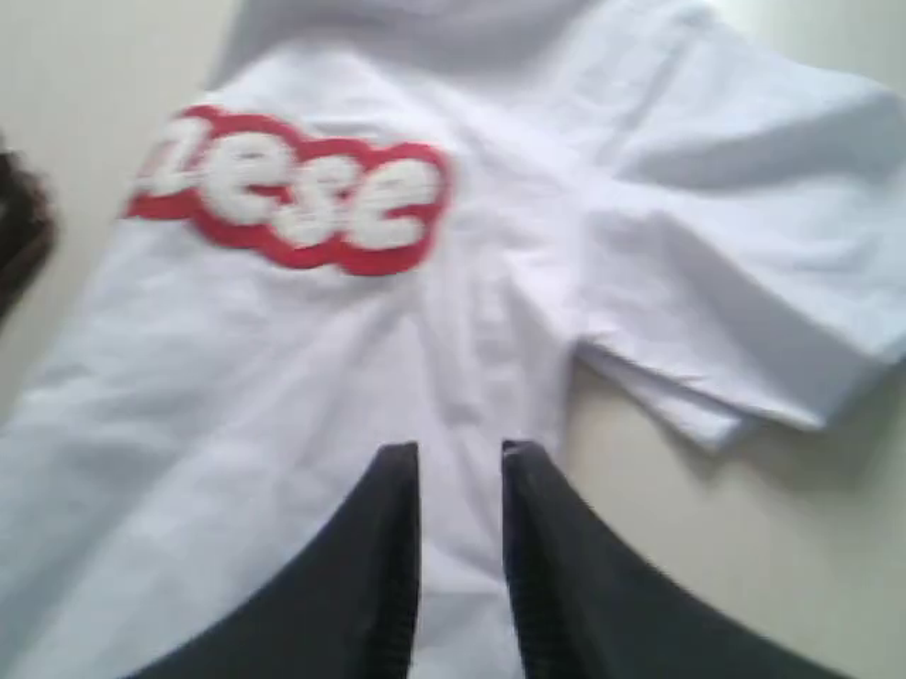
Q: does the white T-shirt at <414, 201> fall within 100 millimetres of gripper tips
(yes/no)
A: No
